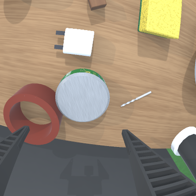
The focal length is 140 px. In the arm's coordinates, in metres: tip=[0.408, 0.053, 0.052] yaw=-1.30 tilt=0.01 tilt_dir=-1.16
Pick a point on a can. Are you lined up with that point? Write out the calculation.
Can: pixel (82, 95)
Where the gripper would land: (78, 95)
Offset right in the picture ≈ 0.006 m
Offset up in the picture ≈ 0.000 m
Picture right, in the arm's axes = (cos(yaw), sin(yaw)) = (cos(-1.30), sin(-1.30)) = (0.267, -0.964)
Picture up, in the arm's axes = (-sin(yaw), cos(yaw)) = (0.964, 0.267)
Move = offset right * picture right + offset up * picture up = 0.006 * (0.267, -0.964) + 0.000 * (0.964, 0.267) = (0.002, -0.006) m
New position = tip + move = (0.408, 0.053) + (0.002, -0.006) = (0.410, 0.047) m
Length of the move = sqrt(0.002^2 + (-0.006)^2) = 0.006 m
Lined up (within 0.02 m)? 0.006 < 0.02, so yes
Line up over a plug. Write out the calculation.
Plug: pixel (76, 41)
Where the gripper would land: (78, 95)
Offset right in the picture ≈ -0.004 m
Offset up in the picture ≈ 0.079 m
Picture right, in the arm's axes = (cos(yaw), sin(yaw)) = (cos(-1.30), sin(-1.30)) = (0.267, -0.964)
Picture up, in the arm's axes = (-sin(yaw), cos(yaw)) = (0.964, 0.267)
Move = offset right * picture right + offset up * picture up = -0.004 * (0.267, -0.964) + 0.079 * (0.964, 0.267) = (0.075, 0.025) m
New position = tip + move = (0.408, 0.053) + (0.075, 0.025) = (0.483, 0.078) m
Length of the move = sqrt(0.075^2 + 0.025^2) = 0.079 m
Lined up before the move (within 0.02 m)? 0.079 >= 0.02, so no
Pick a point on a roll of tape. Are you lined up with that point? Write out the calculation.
Roll of tape: pixel (19, 119)
Where the gripper would land: (78, 95)
Offset right in the picture ≈ -0.114 m
Offset up in the picture ≈ -0.059 m
Picture right, in the arm's axes = (cos(yaw), sin(yaw)) = (cos(-1.30), sin(-1.30)) = (0.267, -0.964)
Picture up, in the arm's axes = (-sin(yaw), cos(yaw)) = (0.964, 0.267)
Move = offset right * picture right + offset up * picture up = -0.114 * (0.267, -0.964) + (-0.059) * (0.964, 0.267) = (-0.087, 0.094) m
New position = tip + move = (0.408, 0.053) + (-0.087, 0.094) = (0.321, 0.147) m
Length of the move = sqrt((-0.087)^2 + 0.094^2) = 0.128 m
Lined up (within 0.02 m)? 0.128 >= 0.02, so no
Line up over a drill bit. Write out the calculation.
Drill bit: pixel (136, 98)
Where the gripper would land: (78, 95)
Offset right in the picture ≈ 0.106 m
Offset up in the picture ≈ -0.018 m
Picture right, in the arm's axes = (cos(yaw), sin(yaw)) = (cos(-1.30), sin(-1.30)) = (0.267, -0.964)
Picture up, in the arm's axes = (-sin(yaw), cos(yaw)) = (0.964, 0.267)
Move = offset right * picture right + offset up * picture up = 0.106 * (0.267, -0.964) + (-0.018) * (0.964, 0.267) = (0.011, -0.107) m
New position = tip + move = (0.408, 0.053) + (0.011, -0.107) = (0.419, -0.054) m
Length of the move = sqrt(0.011^2 + (-0.107)^2) = 0.108 m
Lined up before the move (within 0.02 m)? 0.108 >= 0.02, so no
